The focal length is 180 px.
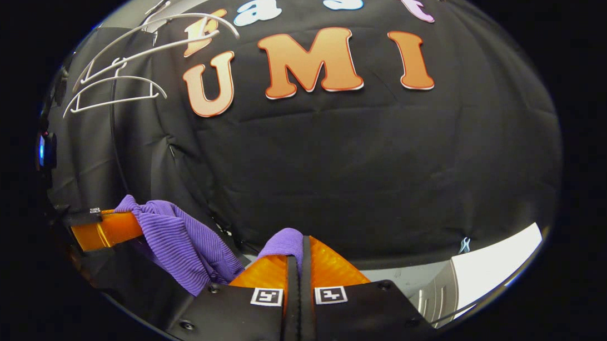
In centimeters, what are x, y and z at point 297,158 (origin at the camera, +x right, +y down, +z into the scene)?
(-2.4, -5.5, 72.5)

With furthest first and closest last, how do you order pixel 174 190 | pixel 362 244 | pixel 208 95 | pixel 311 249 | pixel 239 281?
pixel 362 244
pixel 174 190
pixel 208 95
pixel 311 249
pixel 239 281

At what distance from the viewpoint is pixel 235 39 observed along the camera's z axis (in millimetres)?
528

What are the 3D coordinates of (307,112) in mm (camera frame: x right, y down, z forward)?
(17, -248, 637)

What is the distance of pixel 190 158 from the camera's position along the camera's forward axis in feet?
2.812

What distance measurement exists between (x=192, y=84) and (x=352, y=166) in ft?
2.816

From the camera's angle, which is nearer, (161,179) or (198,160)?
(161,179)

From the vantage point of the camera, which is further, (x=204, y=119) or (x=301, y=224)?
(x=301, y=224)

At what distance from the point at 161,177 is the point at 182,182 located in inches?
5.46

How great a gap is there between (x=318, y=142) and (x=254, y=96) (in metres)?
0.331

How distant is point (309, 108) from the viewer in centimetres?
62.9

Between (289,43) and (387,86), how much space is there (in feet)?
1.395

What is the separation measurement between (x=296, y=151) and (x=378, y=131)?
1.111 feet

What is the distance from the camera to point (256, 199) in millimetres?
861

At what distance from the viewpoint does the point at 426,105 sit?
21.62 inches

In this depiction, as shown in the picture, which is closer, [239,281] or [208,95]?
[239,281]

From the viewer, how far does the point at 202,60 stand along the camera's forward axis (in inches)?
22.64

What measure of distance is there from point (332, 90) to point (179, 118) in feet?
2.566

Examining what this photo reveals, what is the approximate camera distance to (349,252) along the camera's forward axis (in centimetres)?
94.1

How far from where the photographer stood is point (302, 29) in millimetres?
496

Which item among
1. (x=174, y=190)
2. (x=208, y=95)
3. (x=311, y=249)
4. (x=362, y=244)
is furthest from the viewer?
(x=362, y=244)

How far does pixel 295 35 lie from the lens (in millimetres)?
508

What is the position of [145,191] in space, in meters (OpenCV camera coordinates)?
(-0.785, 0.131, 0.622)
